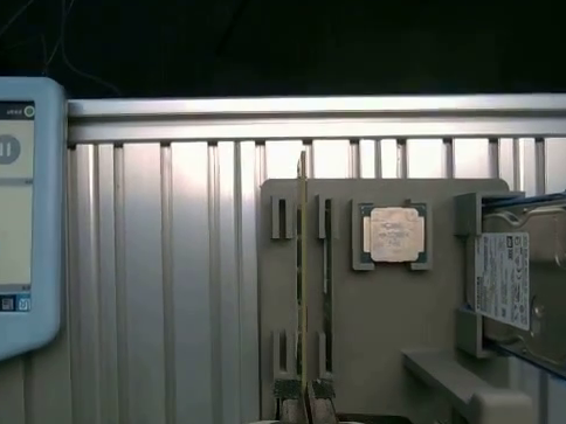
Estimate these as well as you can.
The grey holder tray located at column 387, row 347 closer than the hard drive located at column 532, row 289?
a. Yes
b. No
b
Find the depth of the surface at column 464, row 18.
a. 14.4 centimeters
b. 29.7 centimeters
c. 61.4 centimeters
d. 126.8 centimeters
d
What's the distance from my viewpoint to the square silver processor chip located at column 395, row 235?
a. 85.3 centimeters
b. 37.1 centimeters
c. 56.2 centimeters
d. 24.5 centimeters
b
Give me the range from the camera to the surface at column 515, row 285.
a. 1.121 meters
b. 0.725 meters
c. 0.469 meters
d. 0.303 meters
d
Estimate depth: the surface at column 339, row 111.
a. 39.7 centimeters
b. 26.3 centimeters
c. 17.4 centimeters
a
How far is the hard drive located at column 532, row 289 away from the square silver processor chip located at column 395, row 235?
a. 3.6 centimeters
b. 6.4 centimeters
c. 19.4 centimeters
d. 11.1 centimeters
d
